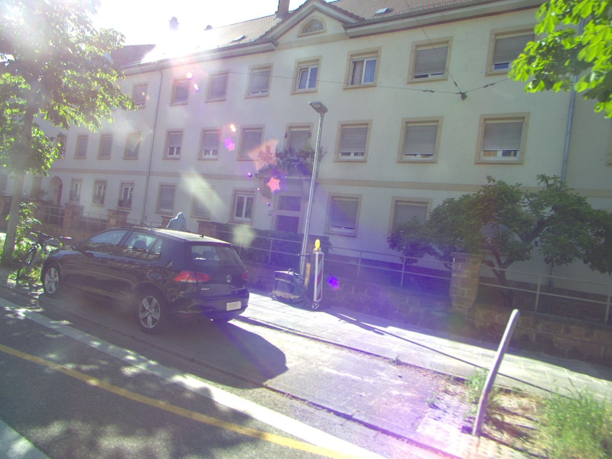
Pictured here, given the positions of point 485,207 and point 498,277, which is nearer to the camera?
point 485,207

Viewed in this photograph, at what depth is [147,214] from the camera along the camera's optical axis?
847 inches

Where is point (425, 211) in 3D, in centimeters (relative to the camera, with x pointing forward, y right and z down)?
(1447, 446, -65)

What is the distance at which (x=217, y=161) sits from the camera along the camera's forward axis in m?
19.3

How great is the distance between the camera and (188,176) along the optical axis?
20210mm

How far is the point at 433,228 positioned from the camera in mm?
11347

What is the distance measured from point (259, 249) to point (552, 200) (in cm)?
723

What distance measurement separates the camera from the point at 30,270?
7.89 m

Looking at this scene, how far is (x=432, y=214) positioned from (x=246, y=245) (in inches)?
223

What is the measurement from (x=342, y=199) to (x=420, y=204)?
126 inches

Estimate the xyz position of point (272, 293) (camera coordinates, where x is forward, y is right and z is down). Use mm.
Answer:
(9712, -868, 1594)

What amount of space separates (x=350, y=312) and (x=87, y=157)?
23.5 meters

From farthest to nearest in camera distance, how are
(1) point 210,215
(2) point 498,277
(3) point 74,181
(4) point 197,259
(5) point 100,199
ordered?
(3) point 74,181
(5) point 100,199
(1) point 210,215
(2) point 498,277
(4) point 197,259

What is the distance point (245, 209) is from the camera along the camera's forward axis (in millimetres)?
18483

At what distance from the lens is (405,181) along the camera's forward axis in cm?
1474

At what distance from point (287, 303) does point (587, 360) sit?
18.7 feet

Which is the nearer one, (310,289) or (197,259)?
(197,259)

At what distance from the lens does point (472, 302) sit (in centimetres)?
779

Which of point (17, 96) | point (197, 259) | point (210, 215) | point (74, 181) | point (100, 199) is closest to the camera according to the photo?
point (197, 259)

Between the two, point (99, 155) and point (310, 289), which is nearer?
point (310, 289)

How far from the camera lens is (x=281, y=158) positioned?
53.6ft

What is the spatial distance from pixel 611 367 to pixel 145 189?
21.5 meters

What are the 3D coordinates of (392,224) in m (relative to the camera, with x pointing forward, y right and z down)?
(14.83, 3.35, -0.19)
